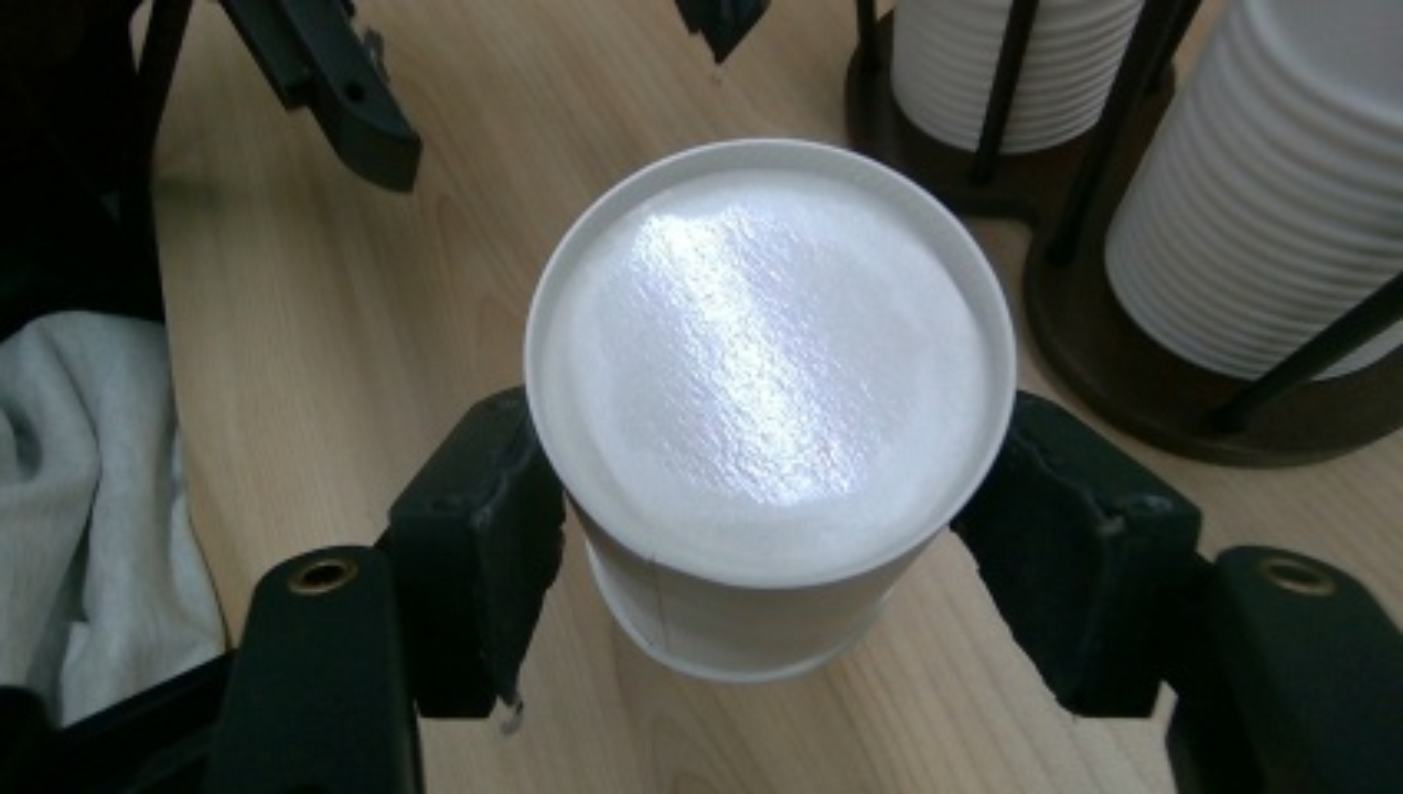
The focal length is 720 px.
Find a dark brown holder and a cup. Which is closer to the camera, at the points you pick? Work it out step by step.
Dark brown holder: pixel (1282, 421), depth ≈ 18.4 cm
Cup: pixel (772, 329), depth ≈ 8.7 cm
Compare the depths: 8.7 < 18.4
Closer: cup
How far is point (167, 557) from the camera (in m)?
0.232
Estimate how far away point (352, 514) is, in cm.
23.8
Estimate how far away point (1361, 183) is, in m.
0.131
